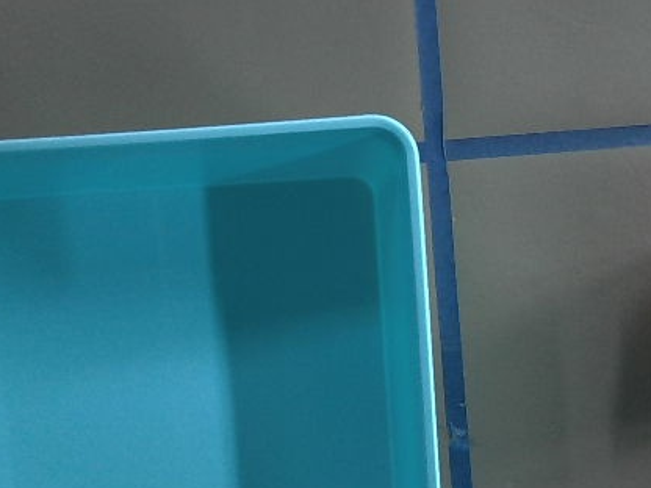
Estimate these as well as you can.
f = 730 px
Query: Give me the depth of the teal box @ (x=141, y=387).
Result: Roughly 13.6 in.
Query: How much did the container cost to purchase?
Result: The purchase price of the container cannot be determined from the photo.
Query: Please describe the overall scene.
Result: The photo shows part of an open teal container with a rounded corner, resting on a grey surface. Strips of blue tape run across the surface beside it, and shadows fall over both the container and the surface.
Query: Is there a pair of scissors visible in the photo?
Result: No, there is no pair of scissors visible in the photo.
